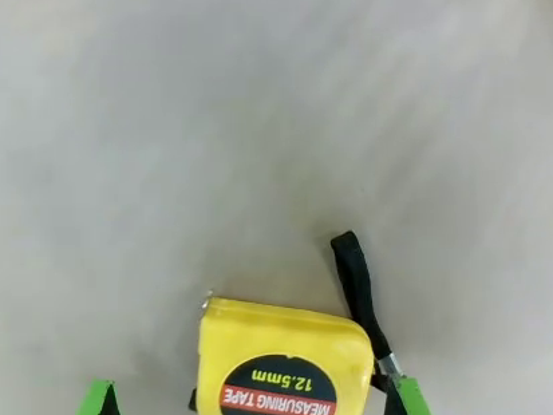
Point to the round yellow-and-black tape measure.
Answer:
(283, 387)

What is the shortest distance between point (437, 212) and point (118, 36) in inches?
4.65

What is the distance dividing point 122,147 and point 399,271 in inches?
3.94

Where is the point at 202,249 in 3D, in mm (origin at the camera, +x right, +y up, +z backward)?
(-24, -14, -156)

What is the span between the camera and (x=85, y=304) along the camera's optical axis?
160 millimetres

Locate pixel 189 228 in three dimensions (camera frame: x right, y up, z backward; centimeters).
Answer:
(-2.8, -0.7, -15.5)

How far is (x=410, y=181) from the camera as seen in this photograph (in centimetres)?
15.7

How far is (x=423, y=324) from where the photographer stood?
165 mm

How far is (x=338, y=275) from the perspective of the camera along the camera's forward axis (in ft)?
0.52

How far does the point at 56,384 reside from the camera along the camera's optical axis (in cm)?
16.5

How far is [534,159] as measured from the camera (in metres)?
0.15

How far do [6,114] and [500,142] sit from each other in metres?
0.17

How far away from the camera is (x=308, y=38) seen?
0.15 m

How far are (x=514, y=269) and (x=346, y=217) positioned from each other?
67 mm

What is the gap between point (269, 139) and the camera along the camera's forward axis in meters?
0.15
